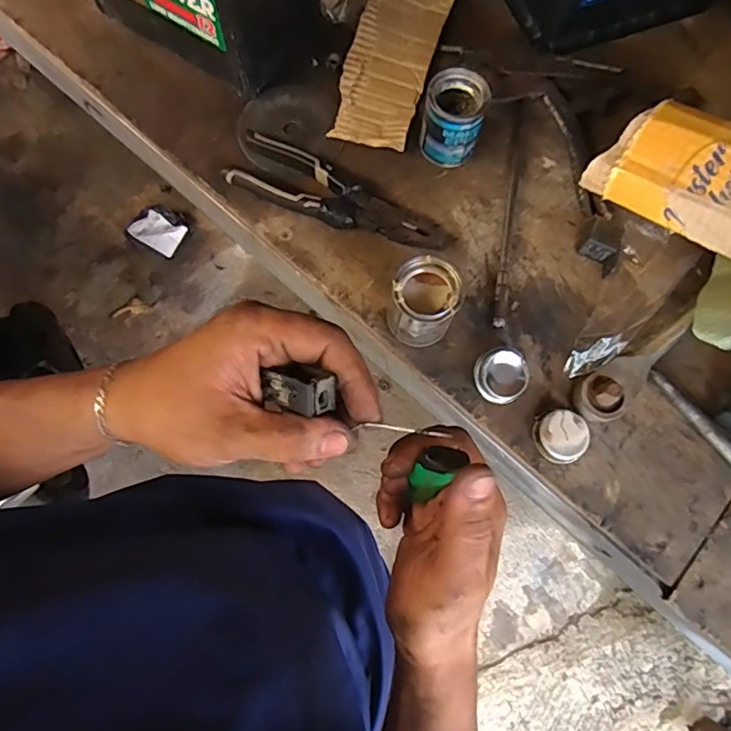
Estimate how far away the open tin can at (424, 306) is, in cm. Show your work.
Opposite edges: (424, 254), (424, 347)
Real size across the line of sight: about 7.6 cm
Size in the image = 347 - 254 = 93 px
Focal length: about 530 px
Distance from the camera = focal length * real size / size in the image = 530 * 7.6 / 93 = 43.3 cm
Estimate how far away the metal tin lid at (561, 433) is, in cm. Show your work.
Opposite edges: (533, 436), (590, 436)
Real size across the line of sight: about 4.7 cm
Size in the image = 590 - 533 = 57 px
Distance from the camera = focal length * real size / size in the image = 530 * 4.7 / 57 = 43.7 cm
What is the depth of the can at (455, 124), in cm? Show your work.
Opposite edges: (467, 68), (437, 166)
Real size across the line of sight: about 9.3 cm
Size in the image = sqrt((467 - 437)^2 + (166 - 68)^2) = 102 px
Distance from the camera = focal length * real size / size in the image = 530 * 9.3 / 102 = 48.3 cm
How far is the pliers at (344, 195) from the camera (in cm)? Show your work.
Opposite edges: (247, 146), (449, 233)
Real size across the line of sight: about 20.0 cm
Size in the image = sqrt((449 - 247)^2 + (233 - 146)^2) = 220 px
Distance from the camera = focal length * real size / size in the image = 530 * 20.0 / 220 = 48.2 cm
